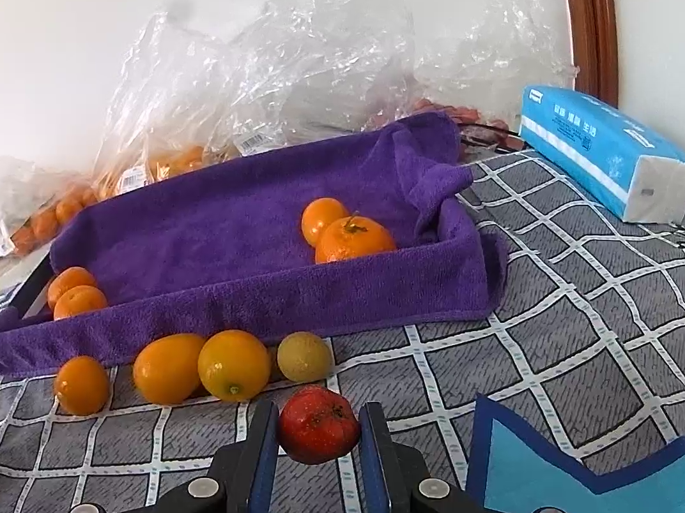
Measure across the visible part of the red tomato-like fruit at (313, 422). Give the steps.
Actual size: about 2.3 cm
Endpoints: (297, 390), (332, 460)
Size in the image = sqrt((332 - 297)^2 + (460 - 390)^2) = 78 px
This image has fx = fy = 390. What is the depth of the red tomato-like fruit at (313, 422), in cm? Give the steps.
Distance = focal length * actual size / size in the image = 390 * 2.3 / 78 = 11.5 cm
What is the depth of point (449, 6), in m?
0.378
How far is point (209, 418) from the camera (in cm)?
17.1
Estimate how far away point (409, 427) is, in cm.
15.0
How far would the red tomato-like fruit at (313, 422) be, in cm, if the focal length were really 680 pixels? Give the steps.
Distance = focal length * actual size / size in the image = 680 * 2.3 / 78 = 20.1 cm
